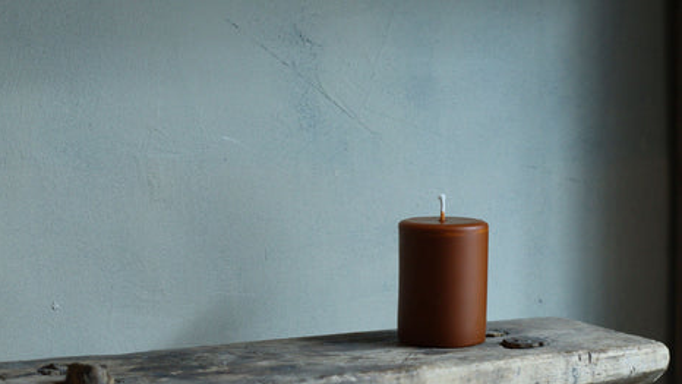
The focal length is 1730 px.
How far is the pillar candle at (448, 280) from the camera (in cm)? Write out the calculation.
Endpoints: (443, 194), (442, 348)
Actual size ≈ 11.5 cm
Size in pixels = √((443 − 442)² + (348 − 194)²) = 154 px
Depth = focal length × actual size ÷ size in pixels = 1730 × 11.5 ÷ 154 = 129.2 cm
